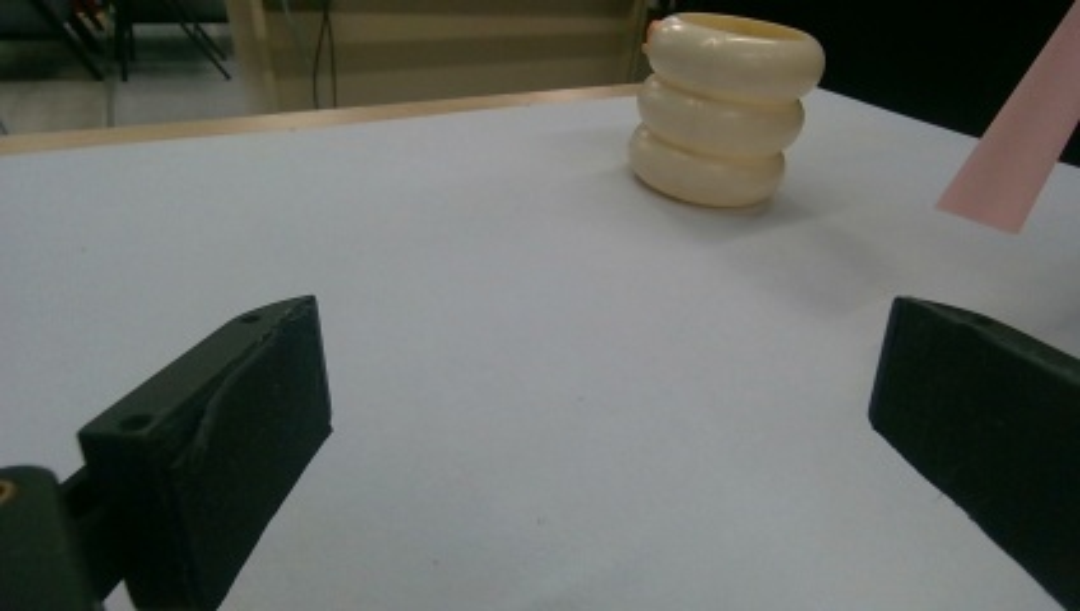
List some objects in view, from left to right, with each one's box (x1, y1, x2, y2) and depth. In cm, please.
- cream ring stack: [629, 13, 825, 209], 31.7 cm
- pink paper strip: [937, 3, 1080, 234], 21.8 cm

